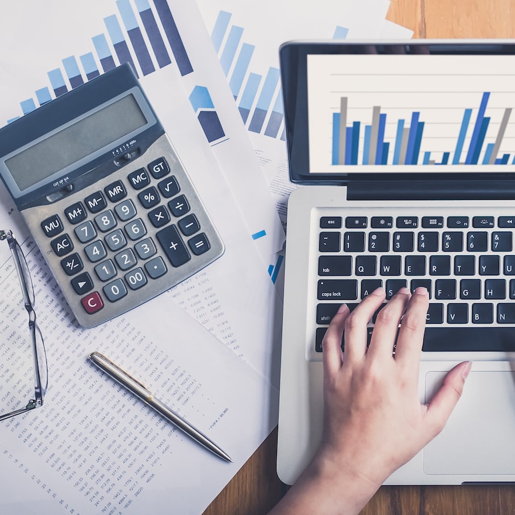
- Work out how far the laptop keyboard is from the camera's viewpoint. Report lengths in cm.
- 55.2 cm
- Say the depth of the black keyboard key near (x=475, y=339). Report lengths in cm.
- 54.9 cm
- How far off is the silver pen from whoever took this picture? Report lengths in cm.
- 58.0 cm
- How far does the calculator lie from the point of view of this shot? Report lengths in cm.
- 57.5 cm
- Work out whether pixel (x=364, y=380) or pixel (x=244, y=5) is the more distant one.
- pixel (x=244, y=5)
- How far away does the laptop near (x=511, y=220) sit from the point where this was shot? Report lengths in cm.
- 55.5 cm
